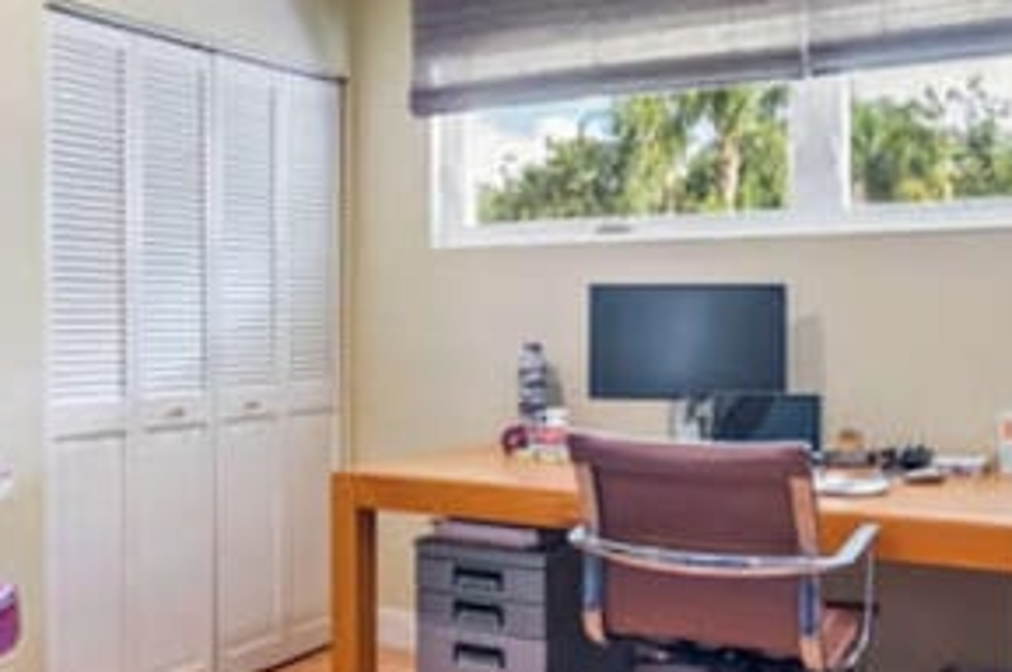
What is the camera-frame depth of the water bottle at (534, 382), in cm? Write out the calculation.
Opposite edges: (534, 340), (533, 423)
Physical size across the view ≈ 25.2 cm
Size in the image = √((534 - 533)² + (423 - 340)²) = 83 px
Focal length ≈ 1240 px
Depth = focal length · physical size / size in the image = 1240 · 25.2 / 83 = 376.5 cm
